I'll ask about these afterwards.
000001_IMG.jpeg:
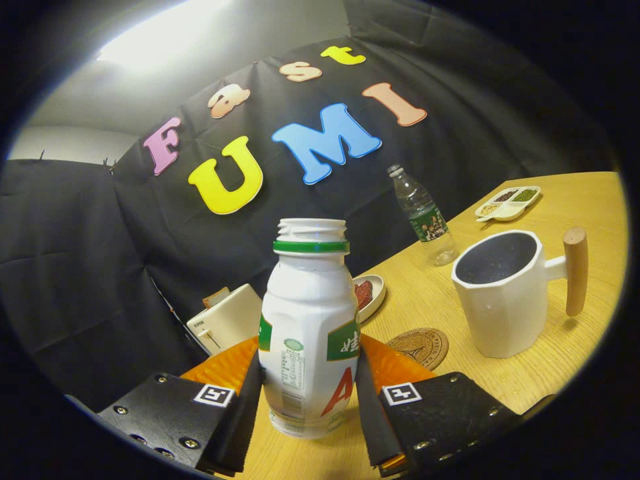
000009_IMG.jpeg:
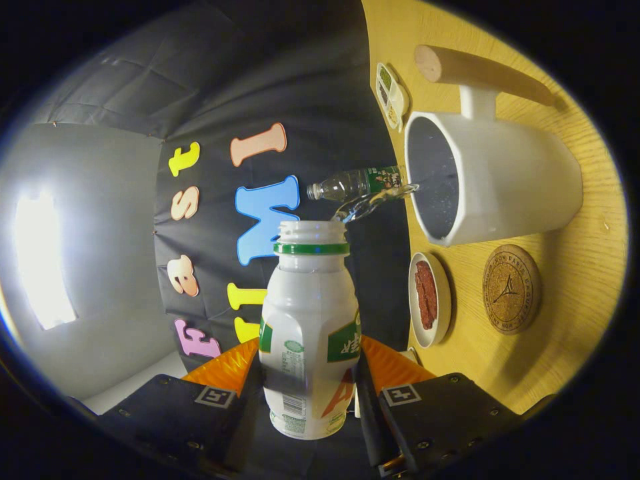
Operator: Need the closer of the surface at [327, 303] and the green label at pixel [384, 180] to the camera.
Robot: the surface at [327, 303]
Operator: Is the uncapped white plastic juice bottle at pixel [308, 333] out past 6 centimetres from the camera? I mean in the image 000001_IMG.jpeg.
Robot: yes
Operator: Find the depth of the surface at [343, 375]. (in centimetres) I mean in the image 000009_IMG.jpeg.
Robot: 9.4 centimetres
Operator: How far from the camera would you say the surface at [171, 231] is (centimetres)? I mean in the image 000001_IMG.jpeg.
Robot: 78.5 centimetres
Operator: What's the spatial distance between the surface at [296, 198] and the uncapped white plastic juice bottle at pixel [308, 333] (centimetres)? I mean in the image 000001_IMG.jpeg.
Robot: 71.3 centimetres
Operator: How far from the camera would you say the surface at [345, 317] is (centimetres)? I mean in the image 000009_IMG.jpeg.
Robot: 9.6 centimetres
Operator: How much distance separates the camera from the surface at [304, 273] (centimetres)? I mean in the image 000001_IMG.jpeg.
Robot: 9.8 centimetres
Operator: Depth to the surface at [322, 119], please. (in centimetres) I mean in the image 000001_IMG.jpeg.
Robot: 73.4 centimetres
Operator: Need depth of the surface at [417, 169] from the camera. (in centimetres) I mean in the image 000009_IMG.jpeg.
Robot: 13.8 centimetres
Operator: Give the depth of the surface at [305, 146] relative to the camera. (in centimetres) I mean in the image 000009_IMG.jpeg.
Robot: 76.3 centimetres
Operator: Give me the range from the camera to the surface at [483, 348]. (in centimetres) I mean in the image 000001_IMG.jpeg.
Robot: 12.5 centimetres
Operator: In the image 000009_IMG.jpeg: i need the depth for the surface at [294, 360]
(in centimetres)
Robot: 8.9 centimetres
